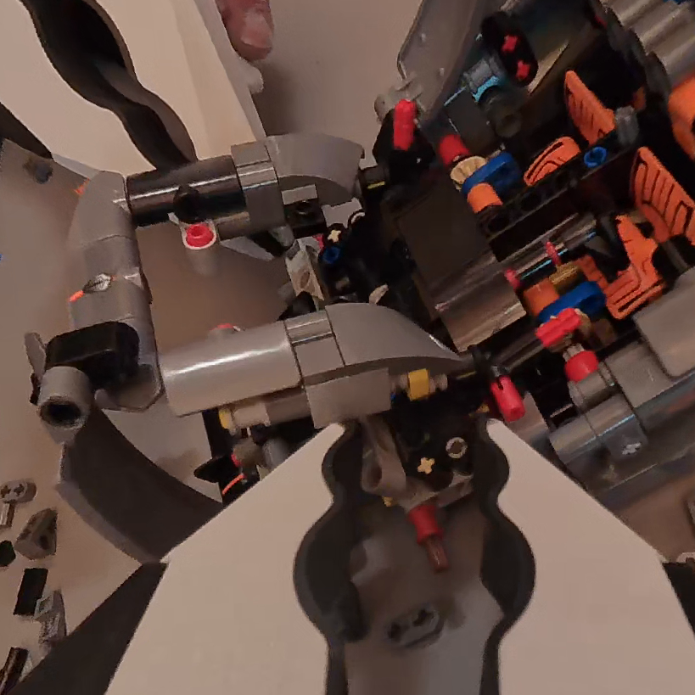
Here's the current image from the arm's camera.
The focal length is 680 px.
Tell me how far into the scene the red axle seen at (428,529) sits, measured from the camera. about 15.5 cm
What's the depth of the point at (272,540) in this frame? about 9.5 cm
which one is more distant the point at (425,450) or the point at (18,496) the point at (18,496)
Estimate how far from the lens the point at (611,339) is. about 13.8 cm
